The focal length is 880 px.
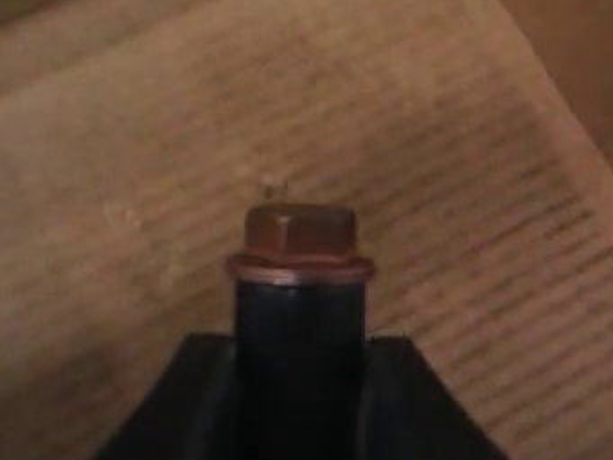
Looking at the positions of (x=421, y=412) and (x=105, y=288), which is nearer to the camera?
(x=421, y=412)

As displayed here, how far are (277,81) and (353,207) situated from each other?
0.093 feet

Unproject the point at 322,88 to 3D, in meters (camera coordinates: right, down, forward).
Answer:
(0.003, -0.027, 0.171)

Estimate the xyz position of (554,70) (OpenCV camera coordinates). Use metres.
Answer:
(0.049, -0.031, 0.175)

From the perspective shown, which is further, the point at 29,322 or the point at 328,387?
the point at 29,322

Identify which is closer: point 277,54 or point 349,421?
point 349,421

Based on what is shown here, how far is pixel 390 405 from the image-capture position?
3.85 inches

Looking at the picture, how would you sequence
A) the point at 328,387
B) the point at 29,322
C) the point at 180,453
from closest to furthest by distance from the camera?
the point at 180,453
the point at 328,387
the point at 29,322

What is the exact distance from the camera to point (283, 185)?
167 mm

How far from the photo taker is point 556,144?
0.174m

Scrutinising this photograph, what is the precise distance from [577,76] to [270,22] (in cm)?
6.0

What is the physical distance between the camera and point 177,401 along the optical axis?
9.6 centimetres

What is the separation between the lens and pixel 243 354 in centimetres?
11.6

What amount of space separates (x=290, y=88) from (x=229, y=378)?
0.261 feet

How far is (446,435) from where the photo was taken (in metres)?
0.091

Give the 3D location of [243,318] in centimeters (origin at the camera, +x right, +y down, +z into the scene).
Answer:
(-0.8, 1.2, 11.7)

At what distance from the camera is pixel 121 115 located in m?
0.165

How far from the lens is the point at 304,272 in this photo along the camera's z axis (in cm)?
11.4

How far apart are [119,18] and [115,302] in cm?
5.4

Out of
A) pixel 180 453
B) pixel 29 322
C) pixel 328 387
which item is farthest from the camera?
pixel 29 322

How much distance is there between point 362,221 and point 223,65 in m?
0.040

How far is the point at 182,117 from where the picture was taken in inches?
6.57
